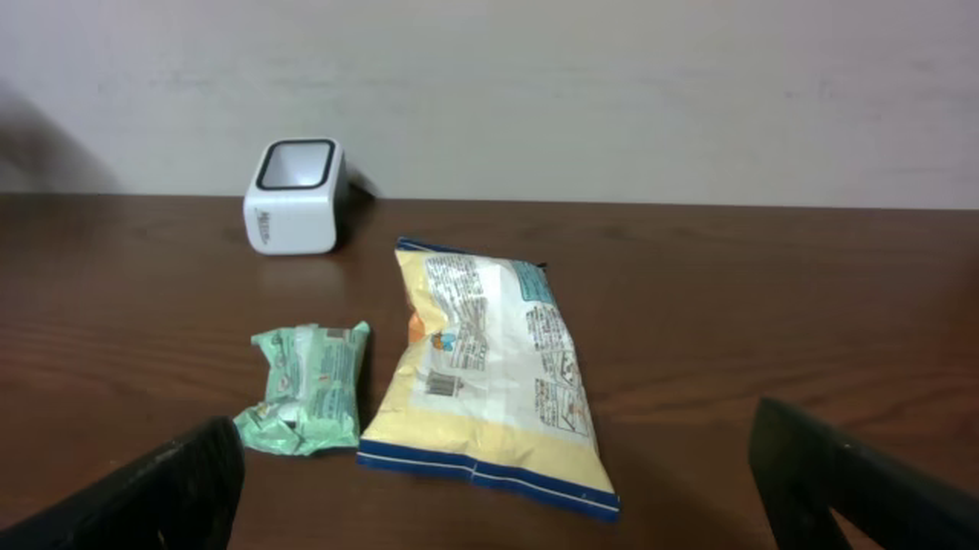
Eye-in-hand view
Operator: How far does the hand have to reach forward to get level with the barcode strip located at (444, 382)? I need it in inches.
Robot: 5.8
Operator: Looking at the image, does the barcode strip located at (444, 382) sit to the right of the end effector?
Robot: no
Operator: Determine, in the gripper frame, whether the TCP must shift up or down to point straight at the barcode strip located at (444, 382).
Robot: down
